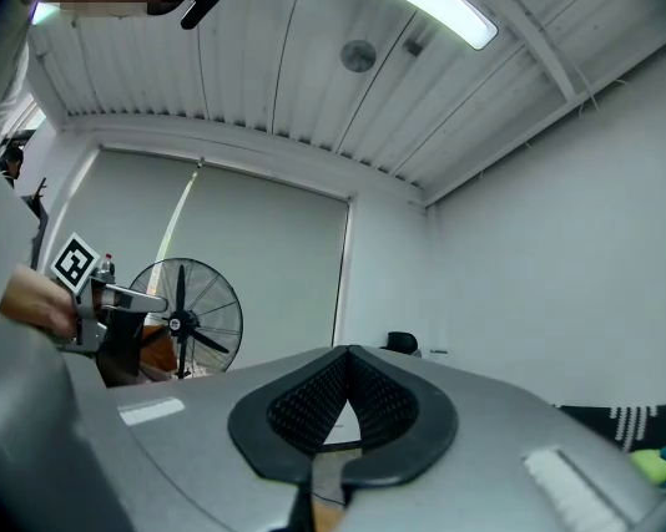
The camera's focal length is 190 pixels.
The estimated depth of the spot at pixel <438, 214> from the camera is 2.08 m.
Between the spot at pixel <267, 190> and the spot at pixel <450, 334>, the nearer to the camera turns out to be the spot at pixel <450, 334>.
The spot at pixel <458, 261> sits 1.70 m from the camera.
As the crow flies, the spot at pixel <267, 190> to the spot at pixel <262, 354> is 1.58 m.
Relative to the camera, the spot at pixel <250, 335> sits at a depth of 1.51 m.
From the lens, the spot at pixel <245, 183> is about 1.80 m away.
